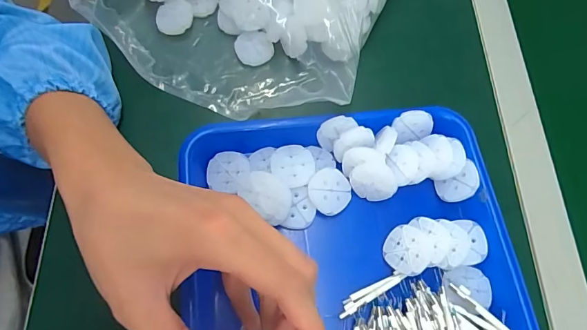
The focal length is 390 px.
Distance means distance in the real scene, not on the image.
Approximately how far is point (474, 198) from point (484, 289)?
0.07 metres

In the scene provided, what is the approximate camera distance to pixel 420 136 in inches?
13.03

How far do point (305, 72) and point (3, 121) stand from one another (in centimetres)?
24.5

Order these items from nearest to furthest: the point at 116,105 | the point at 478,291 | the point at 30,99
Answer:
the point at 30,99, the point at 478,291, the point at 116,105

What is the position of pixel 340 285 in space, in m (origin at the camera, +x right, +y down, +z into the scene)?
(0.036, 0.093, 0.296)

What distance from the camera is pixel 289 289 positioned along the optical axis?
180mm

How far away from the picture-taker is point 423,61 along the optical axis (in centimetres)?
38.9

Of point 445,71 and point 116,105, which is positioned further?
point 445,71

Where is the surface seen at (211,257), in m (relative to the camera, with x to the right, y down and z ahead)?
(-0.039, 0.044, 0.183)

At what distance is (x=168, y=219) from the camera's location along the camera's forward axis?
0.630 feet

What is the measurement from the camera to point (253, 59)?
1.222ft

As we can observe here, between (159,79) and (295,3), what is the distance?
0.477 feet

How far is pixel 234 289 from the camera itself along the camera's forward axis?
0.24 meters

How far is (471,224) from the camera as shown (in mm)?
304

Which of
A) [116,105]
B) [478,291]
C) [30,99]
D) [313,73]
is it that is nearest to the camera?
[30,99]

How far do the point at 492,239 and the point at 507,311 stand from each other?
0.175 ft

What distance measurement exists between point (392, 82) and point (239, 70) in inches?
5.92

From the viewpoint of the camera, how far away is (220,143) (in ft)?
1.05

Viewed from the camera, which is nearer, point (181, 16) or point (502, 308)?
point (502, 308)

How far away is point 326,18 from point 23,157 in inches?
11.02

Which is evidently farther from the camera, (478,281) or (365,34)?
(365,34)

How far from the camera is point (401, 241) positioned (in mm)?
299

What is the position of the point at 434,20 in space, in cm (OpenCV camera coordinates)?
(14.5, -14.9, 39.7)
